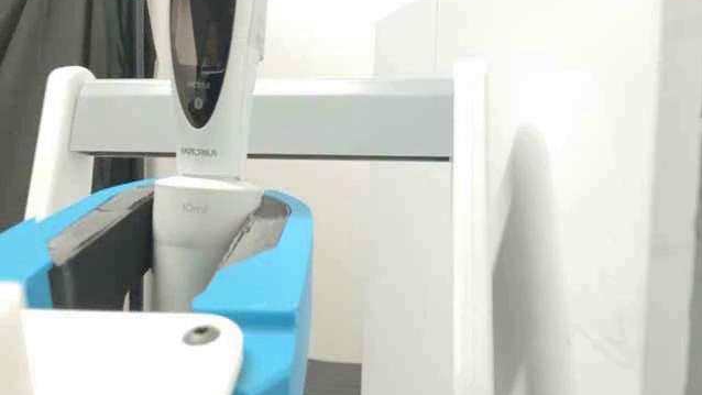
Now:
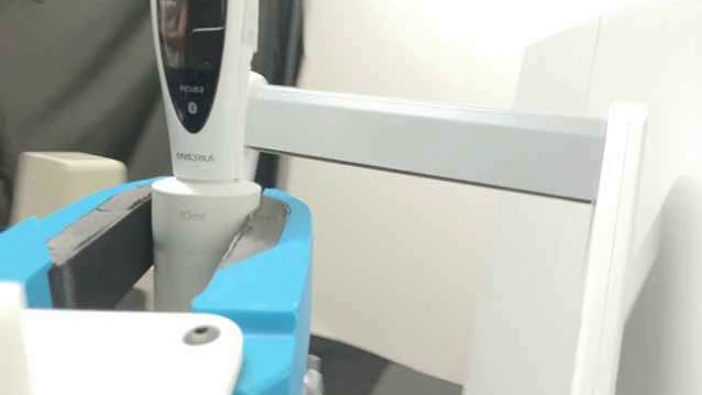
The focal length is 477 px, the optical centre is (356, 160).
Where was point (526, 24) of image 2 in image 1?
[377, 6]
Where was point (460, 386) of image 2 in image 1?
[359, 365]
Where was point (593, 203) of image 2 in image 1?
[450, 160]
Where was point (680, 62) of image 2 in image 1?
[510, 19]
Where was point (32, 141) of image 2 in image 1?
out of view
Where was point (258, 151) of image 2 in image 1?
[90, 155]
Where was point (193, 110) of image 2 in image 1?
moved
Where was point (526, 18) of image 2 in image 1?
[377, 0]
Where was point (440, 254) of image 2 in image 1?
[326, 241]
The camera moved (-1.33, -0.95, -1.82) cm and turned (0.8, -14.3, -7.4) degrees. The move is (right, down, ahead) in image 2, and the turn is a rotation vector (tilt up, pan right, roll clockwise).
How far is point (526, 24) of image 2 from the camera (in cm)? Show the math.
Same point in image 1: (377, 6)
Lens distortion: small
With the camera's turn undone = (377, 6) rotated by (-0.8, 14.3, 7.4) degrees = (520, 18)
Parallax in x = 520 - 526 = -6 px, too small to triangulate
Estimated depth ≈ 104.5 cm
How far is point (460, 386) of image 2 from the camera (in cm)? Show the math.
Same point in image 1: (359, 365)
Lens distortion: small
With the camera's turn undone = (359, 365) rotated by (-0.8, 14.3, 7.4) degrees = (453, 385)
Parallax in x = 453 - 460 = -7 px, too small to triangulate
Estimated depth ≈ 73.0 cm
